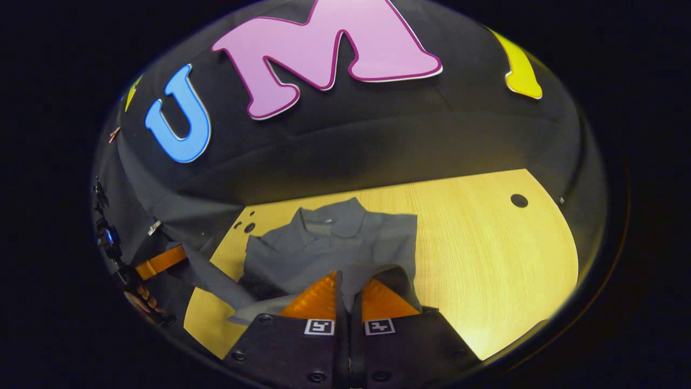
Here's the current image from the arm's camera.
Depth estimate for the surface at column 346, row 119, please. I need it in meters.

0.296 meters

What is the true 3D distance from the surface at column 215, row 236 to the surface at column 290, row 243 (meters)?

0.614 meters

Estimate the distance between the camera and the surface at column 379, row 112. I need it in meters.

0.279 meters

For the surface at column 482, row 274 and the surface at column 290, row 243, which is farther from the camera?

the surface at column 290, row 243

Give an estimate of the distance between the surface at column 379, row 112 and the surface at column 346, row 119. I need it in meters.

0.063 meters

depth from camera for the surface at column 215, row 236
I need it in meters.

0.704 meters

Of the two, the surface at column 203, row 250 and the surface at column 397, row 114, which one is farther back?

the surface at column 203, row 250

How far apart are the surface at column 203, row 250 and the surface at column 397, row 114 in real space, point to point (meters)?

1.057 meters

